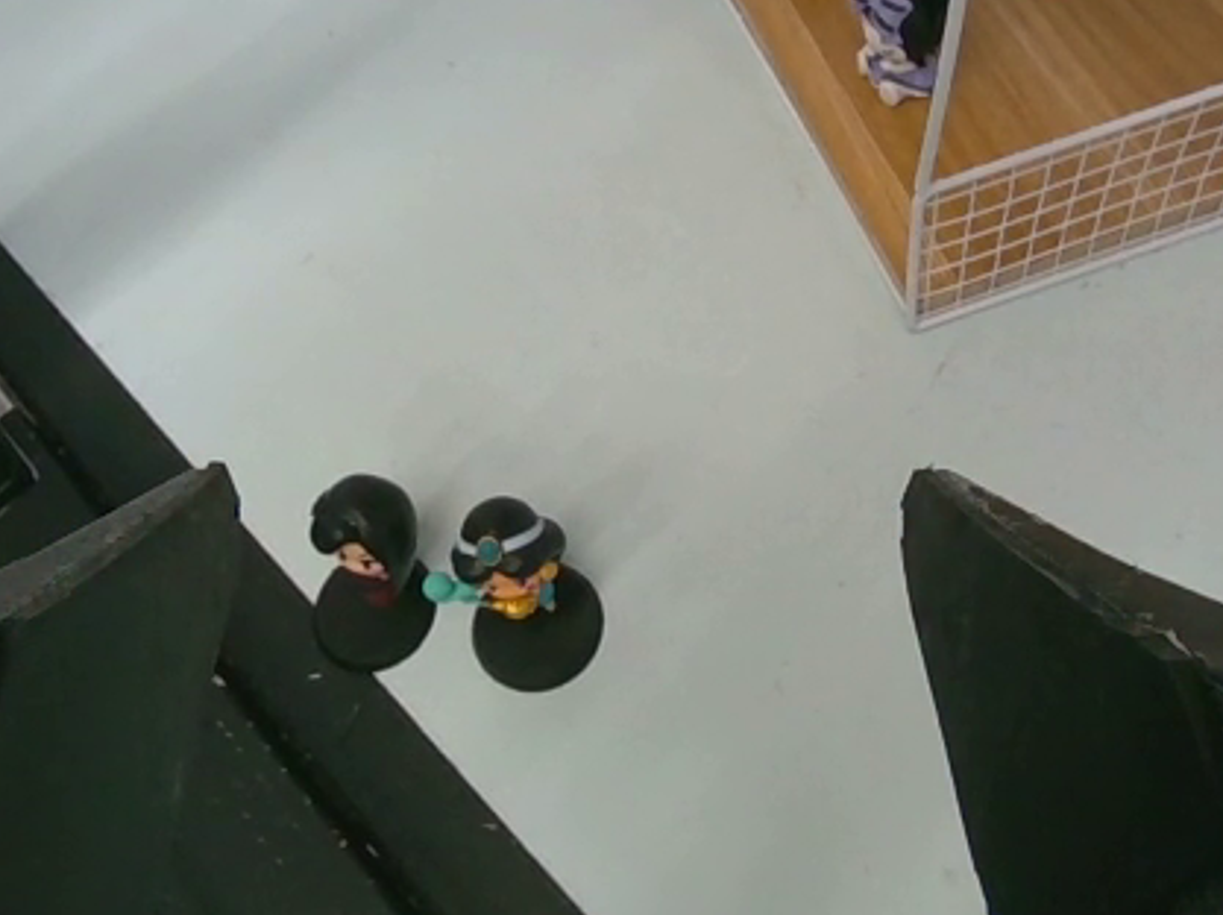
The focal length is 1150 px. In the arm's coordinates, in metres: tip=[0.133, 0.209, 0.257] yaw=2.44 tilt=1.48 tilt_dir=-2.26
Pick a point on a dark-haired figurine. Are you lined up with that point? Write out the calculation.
Dark-haired figurine: at (371, 605)
Where the gripper would land, going straight down: (754, 855)
Offset right in the picture ≈ -0.129 m
Offset up in the picture ≈ 0.089 m
Picture right, in the arm's axes = (cos(yaw), sin(yaw)) = (cos(2.44), sin(2.44)) = (-0.764, 0.645)
Picture up, in the arm's axes = (-sin(yaw), cos(yaw)) = (-0.645, -0.764)
Move = offset right * picture right + offset up * picture up = -0.129 * (-0.764, 0.645) + 0.089 * (-0.645, -0.764) = (0.041, -0.151) m
Target = tip + move = (0.133, 0.209) + (0.041, -0.151) = (0.174, 0.058) m
Length of the move = sqrt(0.041^2 + (-0.151)^2) = 0.156 m
Lined up (within 0.02 m)? 0.156 >= 0.02, so no
